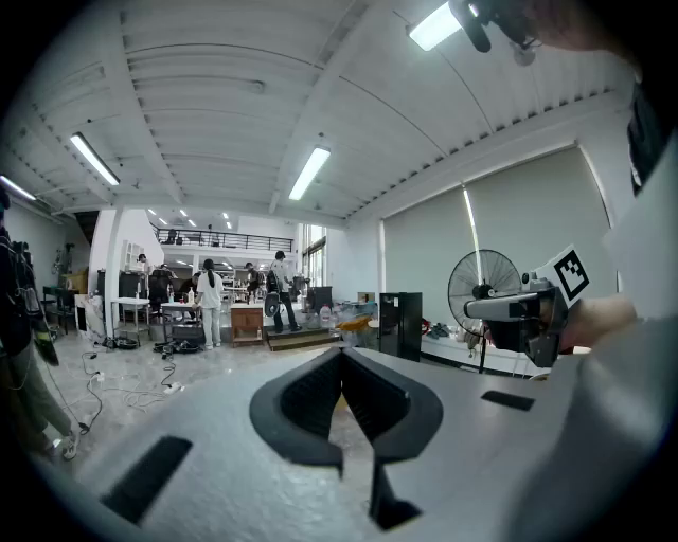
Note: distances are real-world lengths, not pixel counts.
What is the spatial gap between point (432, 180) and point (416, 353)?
2.497 meters

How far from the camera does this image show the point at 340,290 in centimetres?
441.6

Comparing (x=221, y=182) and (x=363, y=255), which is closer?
(x=221, y=182)

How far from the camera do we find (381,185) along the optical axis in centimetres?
262.7

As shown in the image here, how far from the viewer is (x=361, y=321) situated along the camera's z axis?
2.400 meters

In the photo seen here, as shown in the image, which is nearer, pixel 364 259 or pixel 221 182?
pixel 221 182

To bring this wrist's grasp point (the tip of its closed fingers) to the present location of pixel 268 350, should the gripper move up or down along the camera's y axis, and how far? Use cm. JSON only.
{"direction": "down", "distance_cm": 139.4}

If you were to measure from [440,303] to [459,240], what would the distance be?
0.972 metres

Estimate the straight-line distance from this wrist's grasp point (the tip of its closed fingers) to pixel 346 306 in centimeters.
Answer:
308.1

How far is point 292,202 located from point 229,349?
3.137m

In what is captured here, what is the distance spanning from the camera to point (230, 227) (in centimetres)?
581.5

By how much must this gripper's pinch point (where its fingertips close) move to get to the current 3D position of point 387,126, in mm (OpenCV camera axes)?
(543, -1667, 1292)

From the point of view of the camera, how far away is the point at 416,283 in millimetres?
2568

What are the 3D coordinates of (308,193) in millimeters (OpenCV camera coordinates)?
(-566, -1461, 2867)

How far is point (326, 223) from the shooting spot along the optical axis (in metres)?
3.918

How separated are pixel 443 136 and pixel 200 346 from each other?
4.929 meters

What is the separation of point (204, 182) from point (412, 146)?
333.2 cm

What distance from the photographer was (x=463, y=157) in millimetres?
1551

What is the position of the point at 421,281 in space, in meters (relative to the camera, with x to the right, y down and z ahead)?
(1.389, 0.201, 2.502)

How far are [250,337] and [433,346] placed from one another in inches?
126.44

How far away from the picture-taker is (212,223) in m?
5.400

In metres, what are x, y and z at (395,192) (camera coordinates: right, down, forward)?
(1.043, -1.406, 2.652)

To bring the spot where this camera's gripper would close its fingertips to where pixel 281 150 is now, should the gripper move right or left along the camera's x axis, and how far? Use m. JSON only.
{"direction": "left", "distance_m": 0.759}

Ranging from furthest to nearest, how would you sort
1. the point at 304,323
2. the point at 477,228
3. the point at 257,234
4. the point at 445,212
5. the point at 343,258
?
the point at 257,234
the point at 343,258
the point at 304,323
the point at 445,212
the point at 477,228

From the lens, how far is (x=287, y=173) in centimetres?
208.1

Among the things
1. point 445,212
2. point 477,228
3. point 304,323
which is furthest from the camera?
point 304,323

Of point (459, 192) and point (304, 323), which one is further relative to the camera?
point (304, 323)
